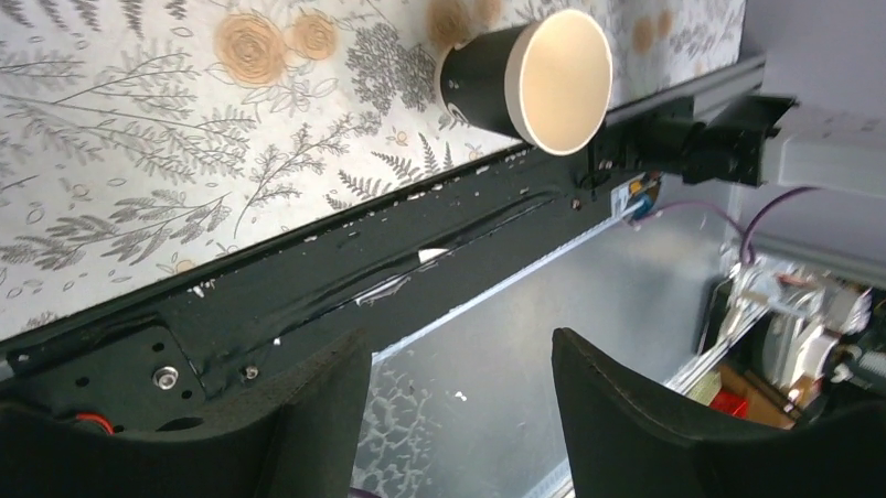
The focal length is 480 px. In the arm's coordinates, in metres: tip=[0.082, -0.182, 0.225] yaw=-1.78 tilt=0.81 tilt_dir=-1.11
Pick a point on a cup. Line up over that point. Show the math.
Cup: at (498, 98)
Spot straight below the gripper: (250, 196)
Gap right in the image ~ 0.135 m
Gap up in the image ~ 0.058 m
Image right, in the arm's axes = (cos(yaw), sin(yaw)) = (cos(-1.78), sin(-1.78)) = (-0.208, -0.978)
Image up, in the arm's axes = (-sin(yaw), cos(yaw)) = (0.978, -0.208)
Move = gap right * image right + gap up * image up = 0.135 * (-0.208, -0.978) + 0.058 * (0.978, -0.208) = (0.029, -0.144) m
Target = tip + move = (0.082, -0.182) + (0.029, -0.144) = (0.111, -0.326) m
Distance to move = sqrt(0.029**2 + (-0.144)**2) = 0.147 m
Already lined up (within 0.02 m)? 0.147 >= 0.02, so no
